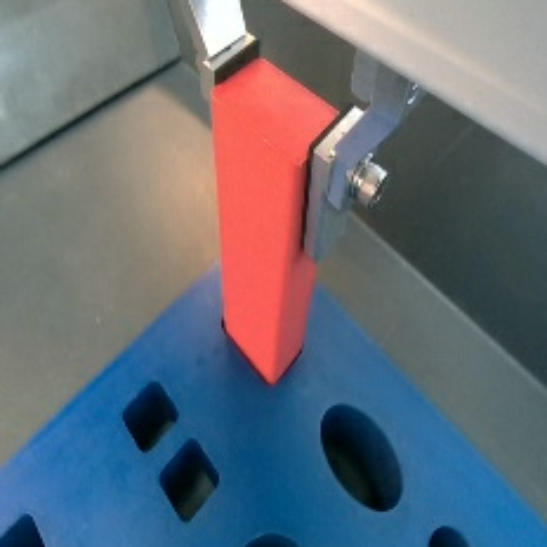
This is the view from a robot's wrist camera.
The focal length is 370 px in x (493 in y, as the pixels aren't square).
Depth reading at the spot at 413,251 (inches)? Digits only.
11.8
which one is more distant the spot at 493,416 or the spot at 335,526
spot at 493,416
What's the distance from my viewpoint to the spot at 451,81 (inches)? Digits only.
2.8
Work out how far the spot at 425,206 is from the camera's viewpoint. I need it in inches. Digits only.
11.1
